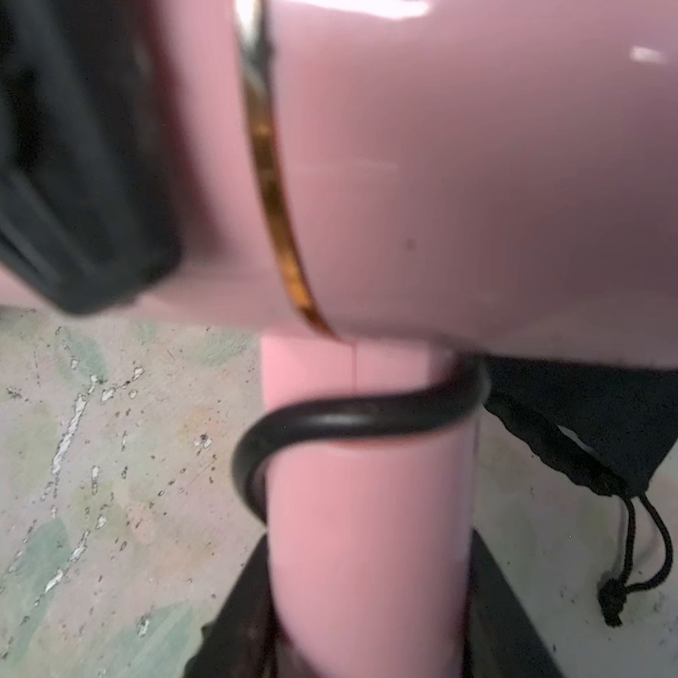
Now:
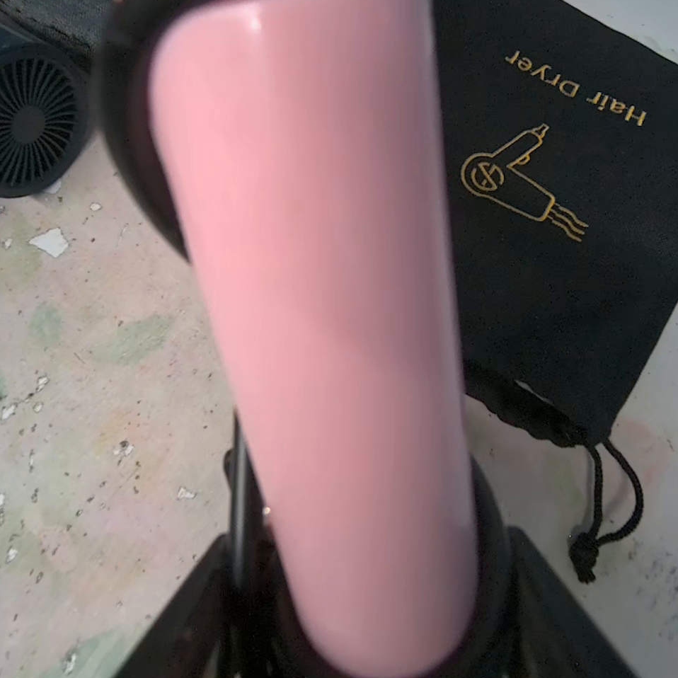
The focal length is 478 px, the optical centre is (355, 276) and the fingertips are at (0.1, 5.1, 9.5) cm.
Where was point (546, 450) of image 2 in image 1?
[584, 496]
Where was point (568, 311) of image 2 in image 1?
[614, 368]
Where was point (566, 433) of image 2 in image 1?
[605, 482]
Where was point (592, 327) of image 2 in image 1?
[636, 386]
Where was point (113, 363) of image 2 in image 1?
[199, 363]
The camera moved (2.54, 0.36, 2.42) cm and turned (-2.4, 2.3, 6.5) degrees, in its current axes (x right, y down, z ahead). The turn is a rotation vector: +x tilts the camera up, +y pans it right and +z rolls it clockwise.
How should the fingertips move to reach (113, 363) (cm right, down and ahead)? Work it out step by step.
In image 1: (199, 363)
Lens distortion: small
With the camera's turn undone = (199, 363) rotated by (2.4, -2.3, -6.5) degrees = (189, 362)
Shift in x = 189 - 113 = 76 px
Pixels from centre = 189 - 355 = -166 px
Depth = (focal length · move right - pixels from centre · move ahead) / shift = (478 · 2.54 - (-166) · 2.42) / 76 = (1214.12 - (-401.72)) / 76 = 1615.84 / 76 = 21.3 cm
Right of the camera ≈ -10.9 cm
Down from the camera ≈ 3.6 cm
From the fingertips = (right, down, depth) - fingertips = (-10.9, 3.6, 21.3) - (0.1, 5.1, 9.5) = (-11.0, -1.5, 11.8) cm
Would the fingertips close on that exact spot? no
